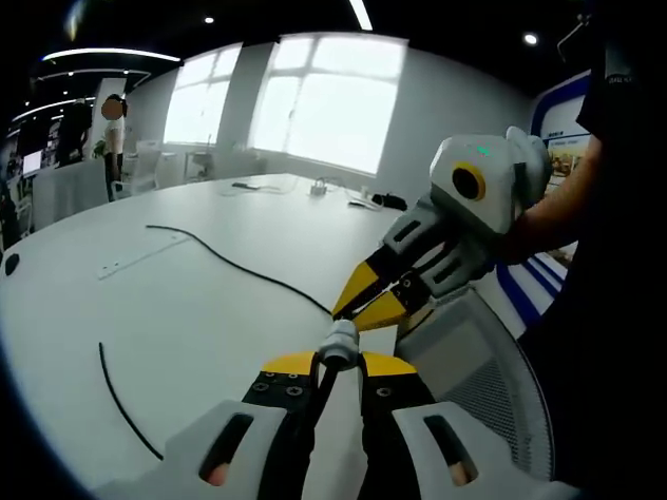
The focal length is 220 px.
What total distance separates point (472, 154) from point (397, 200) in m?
1.730

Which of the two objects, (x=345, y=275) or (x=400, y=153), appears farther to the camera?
(x=400, y=153)

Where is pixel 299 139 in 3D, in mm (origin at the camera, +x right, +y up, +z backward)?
(-440, 1404, -2579)

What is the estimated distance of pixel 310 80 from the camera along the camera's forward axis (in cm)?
224.7

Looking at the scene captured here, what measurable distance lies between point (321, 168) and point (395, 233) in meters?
2.561

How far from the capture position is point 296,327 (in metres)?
0.358

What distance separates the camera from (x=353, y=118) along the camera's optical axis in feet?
7.416

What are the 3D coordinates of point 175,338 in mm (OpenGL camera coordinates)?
(-239, -132, -256)

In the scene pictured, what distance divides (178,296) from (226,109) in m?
3.554

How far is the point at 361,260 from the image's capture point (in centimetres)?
66.6

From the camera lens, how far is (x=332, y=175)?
2.521m

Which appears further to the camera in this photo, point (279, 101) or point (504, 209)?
point (279, 101)

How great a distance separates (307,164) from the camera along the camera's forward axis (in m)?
2.590

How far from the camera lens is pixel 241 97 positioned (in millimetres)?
2550

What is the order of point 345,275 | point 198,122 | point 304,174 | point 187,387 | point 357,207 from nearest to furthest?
point 187,387 → point 345,275 → point 357,207 → point 304,174 → point 198,122

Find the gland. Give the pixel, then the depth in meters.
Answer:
(339, 339), 0.106 meters

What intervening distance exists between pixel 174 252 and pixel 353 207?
1044 millimetres

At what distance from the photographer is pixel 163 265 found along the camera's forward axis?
396 millimetres
